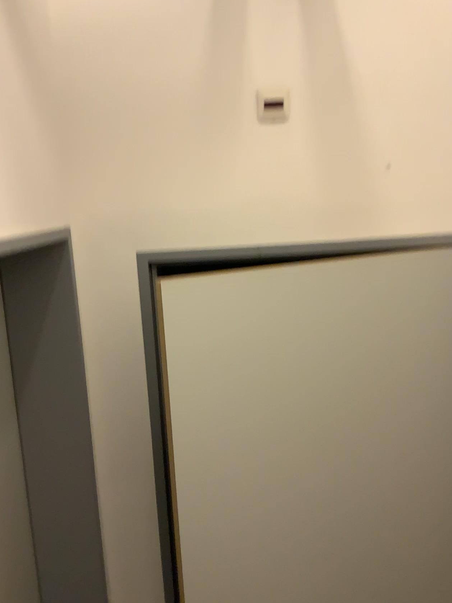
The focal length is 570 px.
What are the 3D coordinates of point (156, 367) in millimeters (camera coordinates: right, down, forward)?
(-196, 187, 1621)

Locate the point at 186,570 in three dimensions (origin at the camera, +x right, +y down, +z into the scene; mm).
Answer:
(-99, 671, 1438)

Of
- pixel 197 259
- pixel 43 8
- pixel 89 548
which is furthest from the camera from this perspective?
pixel 89 548

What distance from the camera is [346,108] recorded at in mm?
1595

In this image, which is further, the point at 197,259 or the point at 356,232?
the point at 356,232

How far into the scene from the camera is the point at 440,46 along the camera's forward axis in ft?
5.16

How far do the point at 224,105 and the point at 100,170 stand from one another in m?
0.40

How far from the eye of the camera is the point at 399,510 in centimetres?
170

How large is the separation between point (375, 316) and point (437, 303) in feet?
0.70

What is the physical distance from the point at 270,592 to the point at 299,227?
39.5 inches

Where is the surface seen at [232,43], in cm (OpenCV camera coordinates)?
(2, -71, 156)

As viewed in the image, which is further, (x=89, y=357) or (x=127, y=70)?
(x=89, y=357)

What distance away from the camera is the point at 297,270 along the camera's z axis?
143cm

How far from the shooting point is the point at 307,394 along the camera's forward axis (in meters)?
1.50

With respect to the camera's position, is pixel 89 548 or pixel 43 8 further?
pixel 89 548

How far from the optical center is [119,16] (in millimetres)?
1540

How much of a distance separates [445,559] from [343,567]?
40 centimetres

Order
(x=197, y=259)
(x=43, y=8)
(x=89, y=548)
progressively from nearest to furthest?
(x=197, y=259) < (x=43, y=8) < (x=89, y=548)

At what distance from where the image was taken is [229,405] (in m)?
1.42

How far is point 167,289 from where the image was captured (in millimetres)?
1333

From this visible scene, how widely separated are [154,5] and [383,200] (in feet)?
2.74

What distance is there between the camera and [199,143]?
1610mm

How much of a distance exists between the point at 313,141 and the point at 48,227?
0.76m
